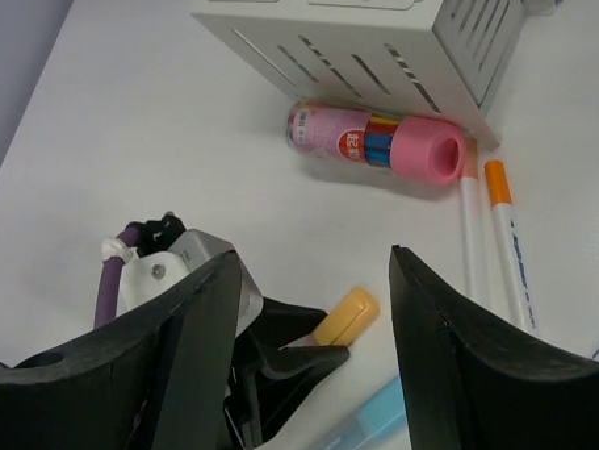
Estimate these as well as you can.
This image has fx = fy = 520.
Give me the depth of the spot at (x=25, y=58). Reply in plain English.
It's about 74.4 cm away.

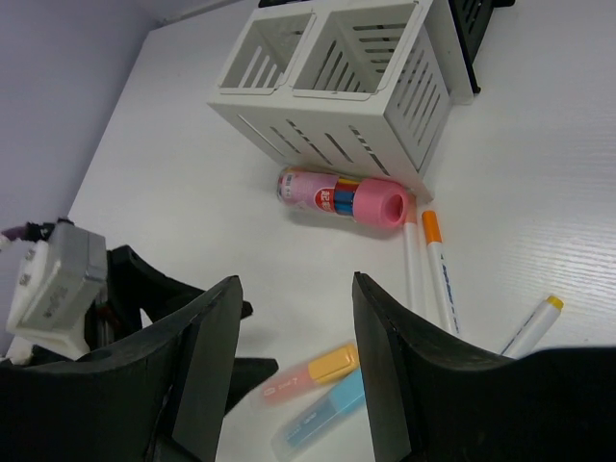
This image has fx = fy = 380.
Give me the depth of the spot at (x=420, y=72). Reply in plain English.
It's about 27.5 cm away.

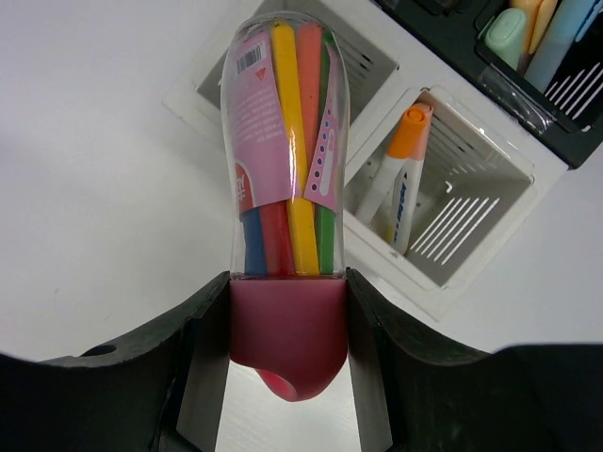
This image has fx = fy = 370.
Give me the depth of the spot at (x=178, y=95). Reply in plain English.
It's about 19.3 cm away.

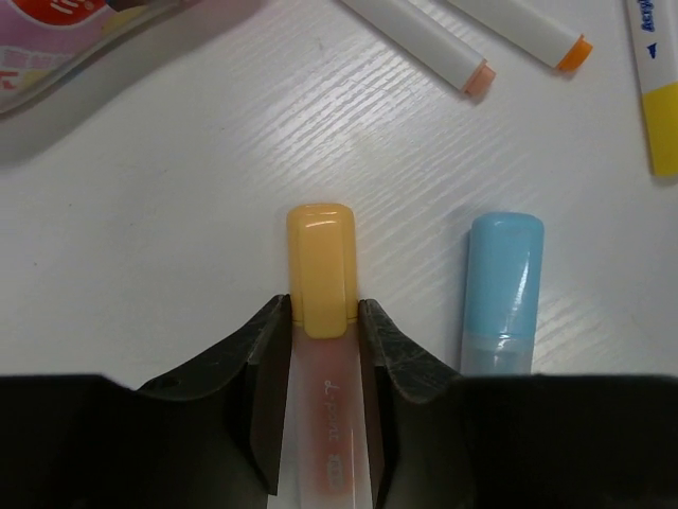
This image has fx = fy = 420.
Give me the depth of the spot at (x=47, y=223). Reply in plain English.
It's about 15.4 cm away.

